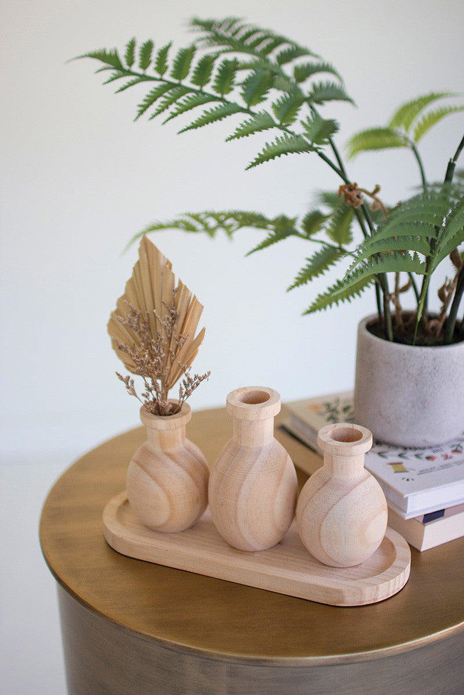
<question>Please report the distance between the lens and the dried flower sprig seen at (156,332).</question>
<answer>The camera is separated from the dried flower sprig seen at (156,332) by 99.1 centimeters.</answer>
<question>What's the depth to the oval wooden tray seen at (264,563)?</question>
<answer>The oval wooden tray seen at (264,563) is at a depth of 94.5 centimeters.</answer>
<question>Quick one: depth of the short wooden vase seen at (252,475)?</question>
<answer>In this image, the depth of the short wooden vase seen at (252,475) is roughly 92.0 centimeters.</answer>
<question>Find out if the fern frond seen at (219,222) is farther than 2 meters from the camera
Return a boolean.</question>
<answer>false</answer>
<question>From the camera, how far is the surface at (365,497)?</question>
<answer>In camera coordinates, the surface at (365,497) has a depth of 89.8 centimeters.</answer>
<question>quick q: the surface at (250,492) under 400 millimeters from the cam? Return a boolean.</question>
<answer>false</answer>
